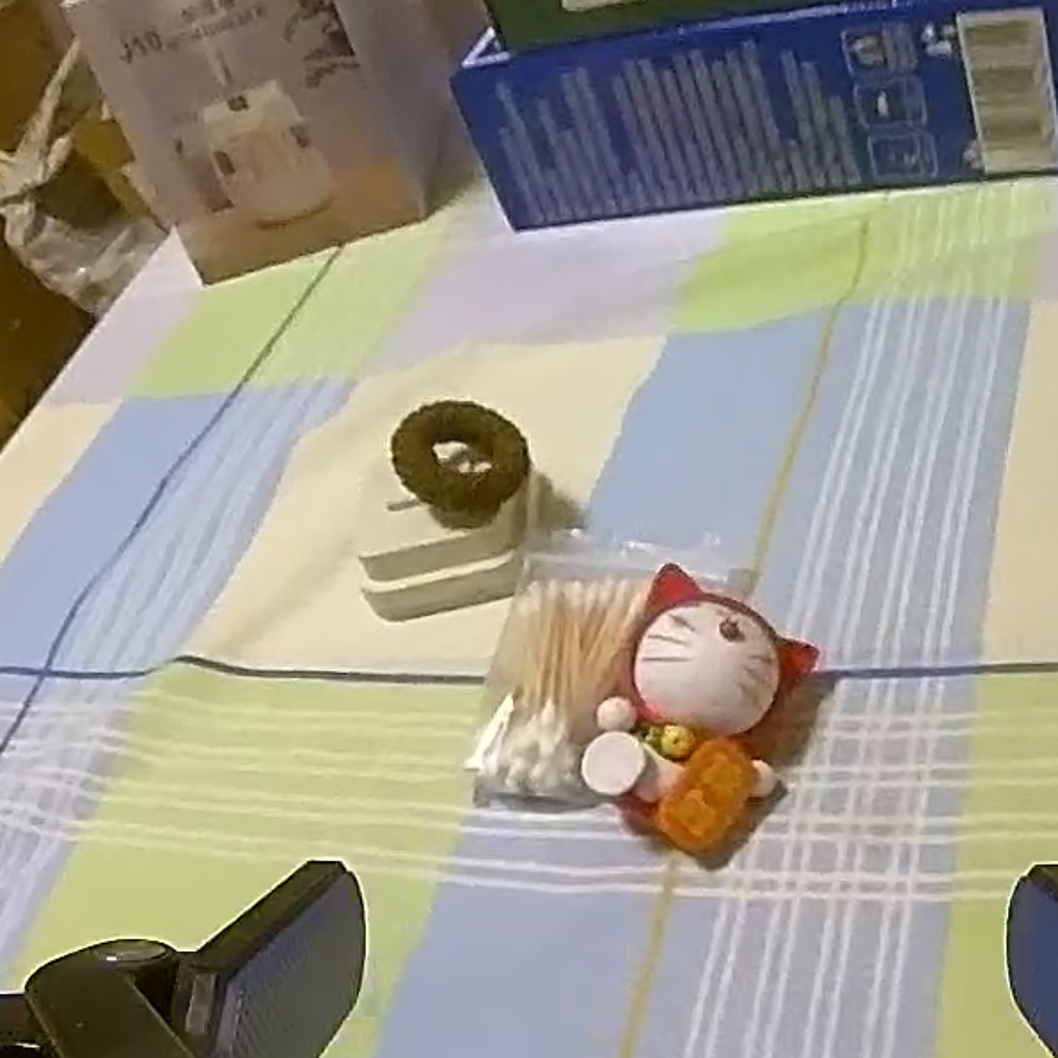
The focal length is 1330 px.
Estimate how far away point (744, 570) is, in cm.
42.4
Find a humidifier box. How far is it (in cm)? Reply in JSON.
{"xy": [240, 125], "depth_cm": 61.2}
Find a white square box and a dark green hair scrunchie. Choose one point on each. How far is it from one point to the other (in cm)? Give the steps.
White square box: at (439, 568), depth: about 44.3 cm
Dark green hair scrunchie: at (457, 462), depth: about 45.9 cm
Gap across the image: about 3.7 cm
Depth gap = 45.9 - 44.3 = 1.6 cm
Distance = sqrt(gap across the image^2 + depth gap^2) = sqrt(3.7^2 + 1.6^2) = 4.0 cm
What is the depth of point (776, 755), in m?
0.370
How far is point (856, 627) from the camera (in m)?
0.396
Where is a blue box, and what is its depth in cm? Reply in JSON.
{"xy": [781, 107], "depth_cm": 54.3}
